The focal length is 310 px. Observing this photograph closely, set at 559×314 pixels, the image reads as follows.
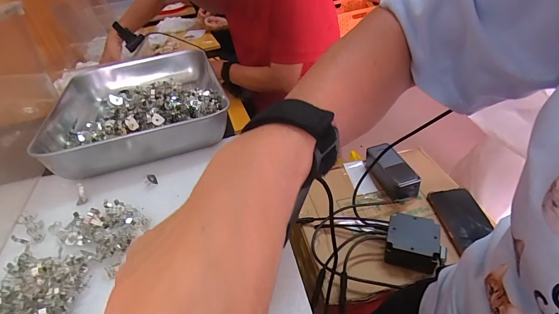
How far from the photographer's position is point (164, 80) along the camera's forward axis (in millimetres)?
503

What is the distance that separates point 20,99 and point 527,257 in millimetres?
621

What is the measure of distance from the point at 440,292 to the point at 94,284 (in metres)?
0.316

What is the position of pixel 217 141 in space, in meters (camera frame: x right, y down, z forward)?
(-0.069, -0.017, 0.346)

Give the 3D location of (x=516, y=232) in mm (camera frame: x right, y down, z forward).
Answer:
(162, 52, 213)

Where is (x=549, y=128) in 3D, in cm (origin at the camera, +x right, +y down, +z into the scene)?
(16.6, -1.8, 19.1)

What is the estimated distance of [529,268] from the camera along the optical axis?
0.653 feet

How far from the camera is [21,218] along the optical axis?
279 millimetres

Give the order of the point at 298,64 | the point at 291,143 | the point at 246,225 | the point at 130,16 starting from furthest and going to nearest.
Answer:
the point at 130,16 → the point at 298,64 → the point at 291,143 → the point at 246,225

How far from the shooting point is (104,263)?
0.238 m

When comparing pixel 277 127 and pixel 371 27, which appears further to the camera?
pixel 371 27

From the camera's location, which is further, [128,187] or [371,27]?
[128,187]

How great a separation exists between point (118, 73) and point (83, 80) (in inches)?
1.98

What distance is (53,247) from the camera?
0.848ft

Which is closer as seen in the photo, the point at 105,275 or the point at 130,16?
the point at 105,275

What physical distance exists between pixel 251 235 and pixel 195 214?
31 millimetres

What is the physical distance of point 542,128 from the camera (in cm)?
19.5

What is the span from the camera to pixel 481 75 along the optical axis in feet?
0.777

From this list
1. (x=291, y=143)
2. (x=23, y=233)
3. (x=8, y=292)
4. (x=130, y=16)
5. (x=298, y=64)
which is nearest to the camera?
(x=291, y=143)

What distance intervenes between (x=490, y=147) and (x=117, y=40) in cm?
109.4

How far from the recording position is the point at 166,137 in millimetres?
316

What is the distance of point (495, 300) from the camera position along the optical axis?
243 mm

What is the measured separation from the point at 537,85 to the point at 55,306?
0.363 meters
